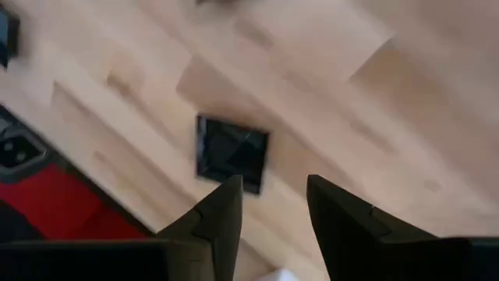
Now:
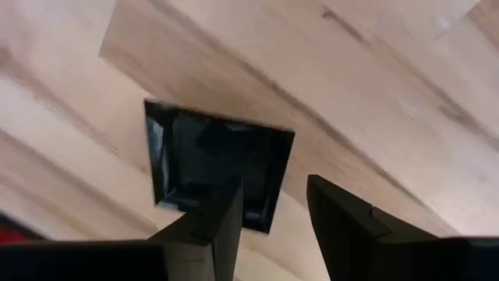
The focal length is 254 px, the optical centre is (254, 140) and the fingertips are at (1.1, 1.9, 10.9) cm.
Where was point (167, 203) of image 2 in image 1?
[202, 178]
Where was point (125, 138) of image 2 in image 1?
[182, 137]
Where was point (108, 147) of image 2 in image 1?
[171, 142]
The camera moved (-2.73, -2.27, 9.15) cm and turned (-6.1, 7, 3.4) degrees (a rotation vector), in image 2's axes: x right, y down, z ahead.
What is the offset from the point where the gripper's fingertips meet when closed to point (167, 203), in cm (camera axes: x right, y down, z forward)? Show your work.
In image 1: (202, 178)
Lens distortion: small
Corrected for the turn = (202, 178) rotated by (6.1, -7, -3.4) degrees = (171, 155)
Disparity in y = 155 - 203 = -48 px
Pixels from centre = 155 - 140 = 15 px
Depth = (focal length × move down - pixels from centre × move ahead) / disparity = (254 × (-2.27) - 15 × 9.15) / (-48) = (-576.58 - 137.25) / (-48) = -713.83 / (-48) = 14.9 cm
Right of the camera = (x - centre x) × depth / focal length = (167 - 254) × 14.9 / 254 = -5.1 cm
Down from the camera = (y - centre y) × depth / focal length = (203 - 140) × 14.9 / 254 = 3.7 cm
From the fingertips = (right, down, depth) - fingertips = (-5.1, 3.7, 14.9) - (1.1, 1.9, 10.9) = (-6.2, 1.8, 4.0) cm
Between the fingers? no
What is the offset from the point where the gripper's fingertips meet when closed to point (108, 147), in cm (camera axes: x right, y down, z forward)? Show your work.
In image 1: (171, 142)
Lens distortion: small
Corrected for the turn = (171, 142) rotated by (6.1, -7, -3.4) degrees = (134, 120)
Disparity in y = 120 - 147 = -27 px
Pixels from centre = 120 - 140 = -20 px
Depth = (focal length × move down - pixels from centre × move ahead) / disparity = (254 × (-2.27) - (-20) × 9.15) / (-27) = (-576.58 - (-183)) / (-27) = -393.58 / (-27) = 14.6 cm
Right of the camera = (x - centre x) × depth / focal length = (108 - 254) × 14.6 / 254 = -8.4 cm
Down from the camera = (y - centre y) × depth / focal length = (147 - 140) × 14.6 / 254 = 0.4 cm
From the fingertips = (right, down, depth) - fingertips = (-8.4, 0.4, 14.6) - (1.1, 1.9, 10.9) = (-9.5, -1.5, 3.7) cm
Between the fingers? no
